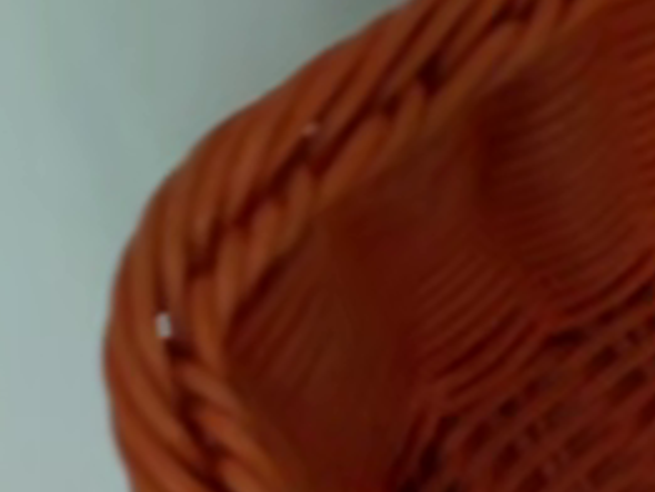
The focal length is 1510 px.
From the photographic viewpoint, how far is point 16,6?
0.945 ft

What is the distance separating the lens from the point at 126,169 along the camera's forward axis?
28.2 cm

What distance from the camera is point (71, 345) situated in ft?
0.913

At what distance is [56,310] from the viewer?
0.279m

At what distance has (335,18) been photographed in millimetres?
287

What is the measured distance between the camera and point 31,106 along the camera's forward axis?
0.285 m

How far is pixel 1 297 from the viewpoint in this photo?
0.917ft

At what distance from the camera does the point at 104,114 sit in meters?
0.284

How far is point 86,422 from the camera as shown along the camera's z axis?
0.905ft
